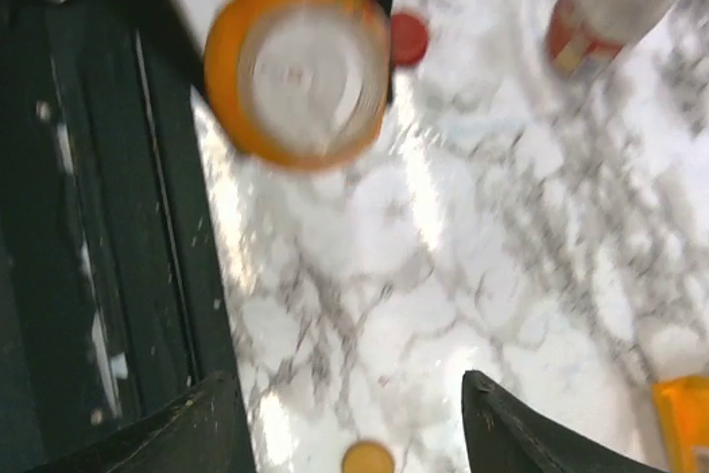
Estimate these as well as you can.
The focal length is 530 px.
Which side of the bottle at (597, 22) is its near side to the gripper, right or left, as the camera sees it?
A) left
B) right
A
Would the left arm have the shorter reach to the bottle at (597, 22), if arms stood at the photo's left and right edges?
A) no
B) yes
A
